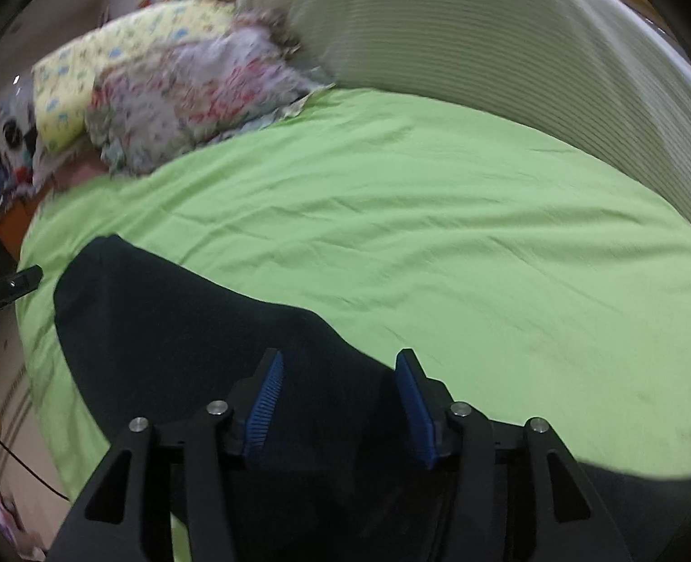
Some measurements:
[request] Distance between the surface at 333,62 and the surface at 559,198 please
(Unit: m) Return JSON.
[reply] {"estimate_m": 0.434}
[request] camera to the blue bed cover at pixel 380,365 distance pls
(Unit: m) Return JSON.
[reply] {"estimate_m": null}
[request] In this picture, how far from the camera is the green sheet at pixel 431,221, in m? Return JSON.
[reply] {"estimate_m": 0.231}
